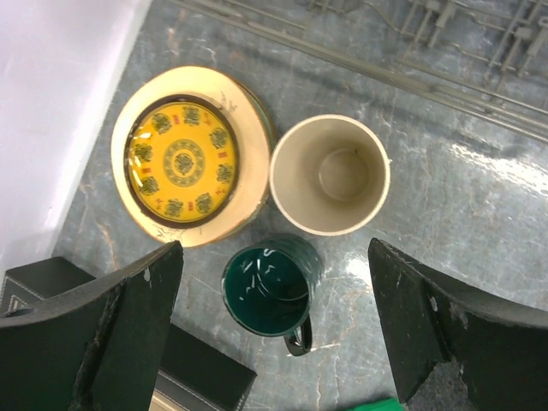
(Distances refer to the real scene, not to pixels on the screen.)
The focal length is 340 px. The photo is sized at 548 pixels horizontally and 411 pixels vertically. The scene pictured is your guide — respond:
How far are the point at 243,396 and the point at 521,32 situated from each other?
46.6 centimetres

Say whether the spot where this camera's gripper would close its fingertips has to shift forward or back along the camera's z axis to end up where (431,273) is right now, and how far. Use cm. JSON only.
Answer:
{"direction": "back", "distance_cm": 4.6}

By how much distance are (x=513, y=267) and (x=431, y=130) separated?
157 millimetres

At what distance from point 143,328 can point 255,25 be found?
1.200ft

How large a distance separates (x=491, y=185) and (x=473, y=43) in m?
0.138

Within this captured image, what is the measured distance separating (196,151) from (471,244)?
0.310 meters

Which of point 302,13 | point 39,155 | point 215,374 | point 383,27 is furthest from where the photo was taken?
point 39,155

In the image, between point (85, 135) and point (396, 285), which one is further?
point (85, 135)

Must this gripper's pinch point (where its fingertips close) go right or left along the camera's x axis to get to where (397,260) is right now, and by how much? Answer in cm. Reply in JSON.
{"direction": "right", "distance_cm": 4.3}

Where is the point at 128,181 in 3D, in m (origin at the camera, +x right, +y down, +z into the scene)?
(-0.181, -0.030, 0.401)

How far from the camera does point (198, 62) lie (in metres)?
0.403

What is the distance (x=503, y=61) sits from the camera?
0.313 m

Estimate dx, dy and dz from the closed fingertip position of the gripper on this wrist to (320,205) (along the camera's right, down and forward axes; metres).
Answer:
(0.043, -0.020, 0.187)

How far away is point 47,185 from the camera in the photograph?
0.466m

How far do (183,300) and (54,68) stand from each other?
322 millimetres

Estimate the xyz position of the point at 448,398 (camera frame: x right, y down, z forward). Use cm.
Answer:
(4.2, 4.7, 8.1)

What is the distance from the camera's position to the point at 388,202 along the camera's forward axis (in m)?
0.354

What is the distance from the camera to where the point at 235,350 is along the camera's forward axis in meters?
0.424

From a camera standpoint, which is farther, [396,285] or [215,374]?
[215,374]

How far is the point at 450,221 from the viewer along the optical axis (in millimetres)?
339

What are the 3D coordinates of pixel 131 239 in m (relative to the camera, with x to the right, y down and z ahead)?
(-0.201, 0.044, 0.455)

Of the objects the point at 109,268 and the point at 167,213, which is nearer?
the point at 167,213

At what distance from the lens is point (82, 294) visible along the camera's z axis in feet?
0.292

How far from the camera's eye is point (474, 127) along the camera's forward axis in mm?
325

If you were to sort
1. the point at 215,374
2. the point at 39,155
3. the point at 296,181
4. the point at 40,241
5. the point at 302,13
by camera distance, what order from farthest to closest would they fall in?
1. the point at 40,241
2. the point at 39,155
3. the point at 215,374
4. the point at 302,13
5. the point at 296,181

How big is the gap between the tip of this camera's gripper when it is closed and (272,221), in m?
0.245

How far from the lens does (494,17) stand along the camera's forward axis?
1.021 ft
